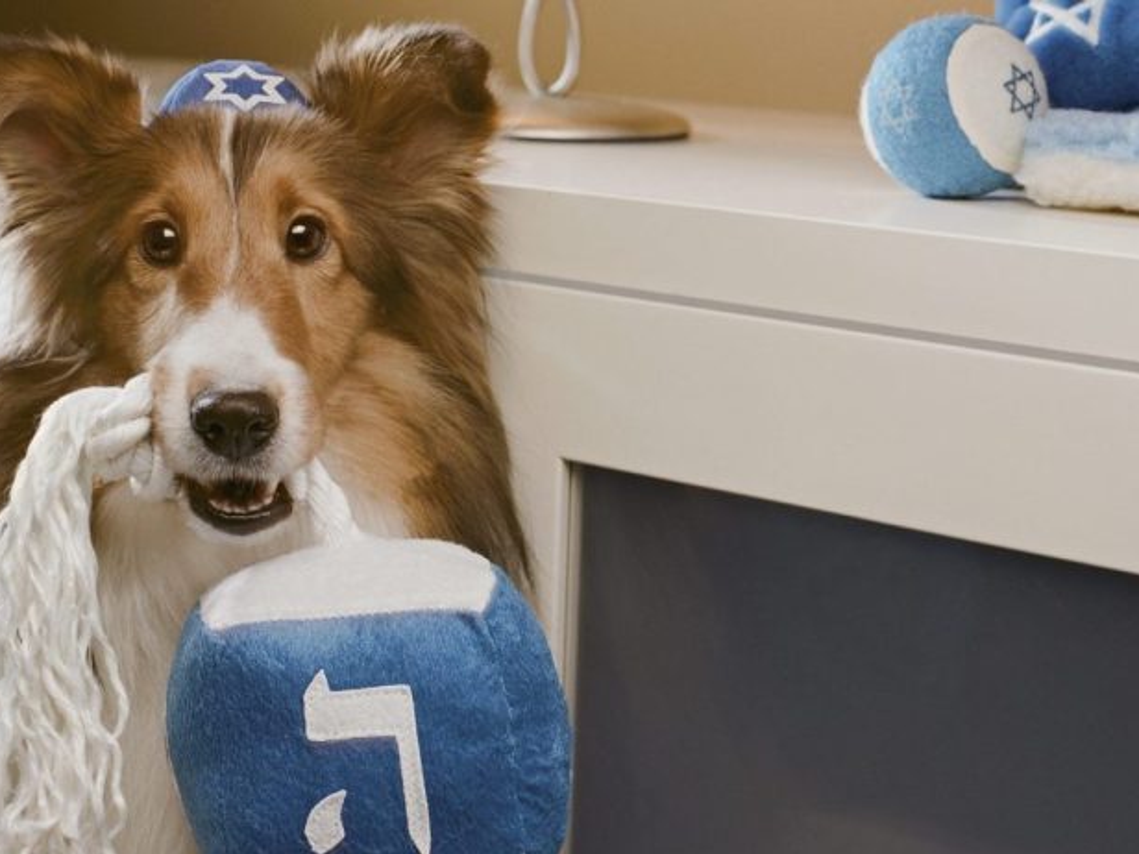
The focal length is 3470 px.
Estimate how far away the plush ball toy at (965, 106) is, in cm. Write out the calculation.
Edge pixels: (858, 106), (1048, 106)
True size ≈ 7.3 cm
Apparent size = 1048 - 858 = 190 px
Distance = focal length * true size / apparent size = 3470 * 7.3 / 190 = 133.3 cm
